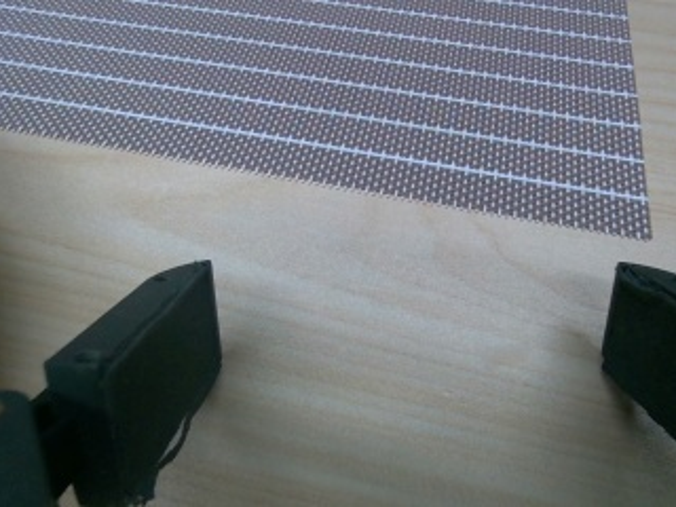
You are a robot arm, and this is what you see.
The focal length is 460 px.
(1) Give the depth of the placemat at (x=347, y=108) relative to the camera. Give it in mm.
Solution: 135
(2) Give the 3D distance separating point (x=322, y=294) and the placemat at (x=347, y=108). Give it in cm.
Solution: 6
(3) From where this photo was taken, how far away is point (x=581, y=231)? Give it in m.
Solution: 0.11
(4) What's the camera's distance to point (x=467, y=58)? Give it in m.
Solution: 0.14
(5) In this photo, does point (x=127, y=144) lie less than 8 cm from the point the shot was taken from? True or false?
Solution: False.
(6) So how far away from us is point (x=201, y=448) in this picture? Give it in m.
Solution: 0.09
